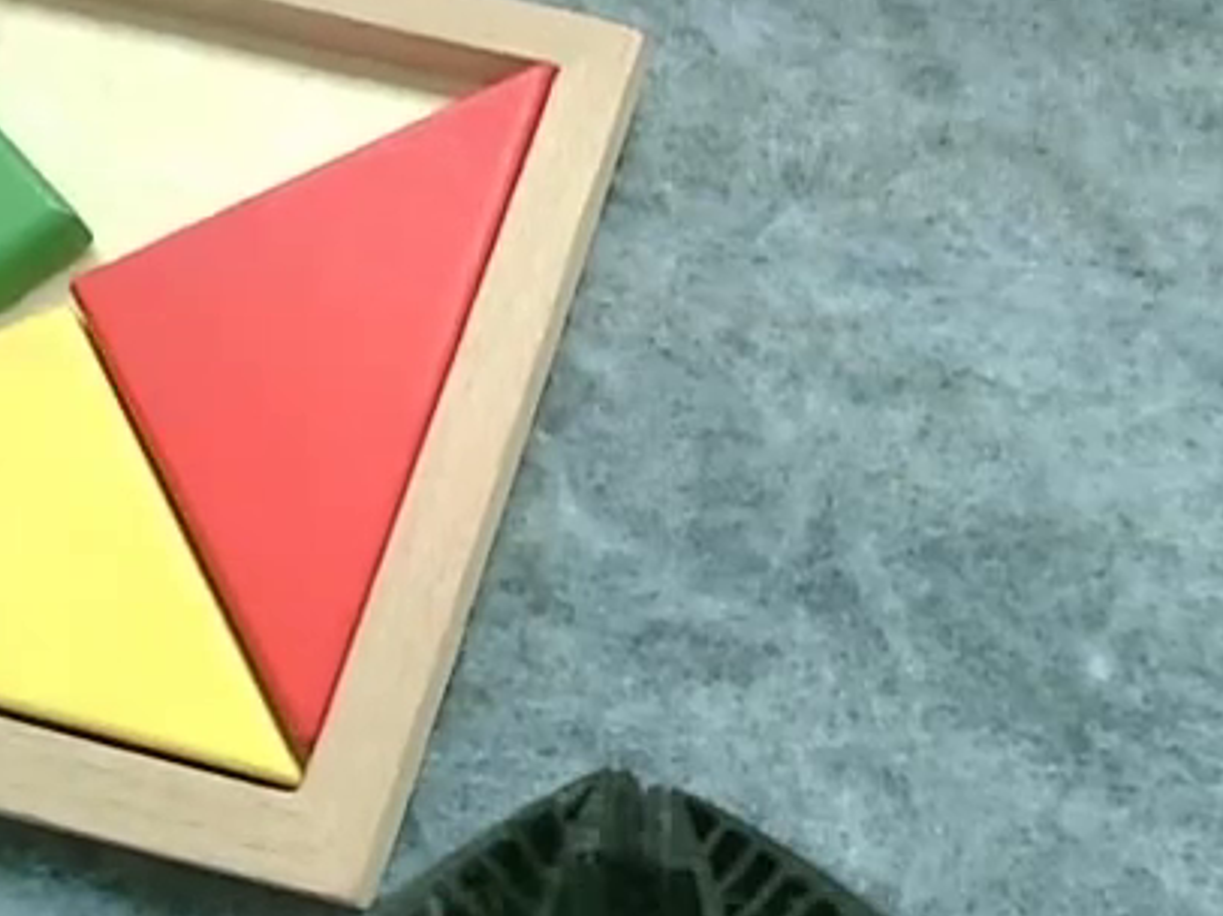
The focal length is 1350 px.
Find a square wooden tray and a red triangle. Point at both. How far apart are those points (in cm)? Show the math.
Square wooden tray: at (164, 64), depth ≈ 18.9 cm
Red triangle: at (278, 341), depth ≈ 16.6 cm
Gap across the image ≈ 4.8 cm
Depth gap = 18.9 - 16.6 = 2.3 cm
Distance = √(gap across the image² + depth gap²) = √(4.8² + 2.3²) = 5.3 cm
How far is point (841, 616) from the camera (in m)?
0.165
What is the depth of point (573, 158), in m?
0.178
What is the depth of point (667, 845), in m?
0.116
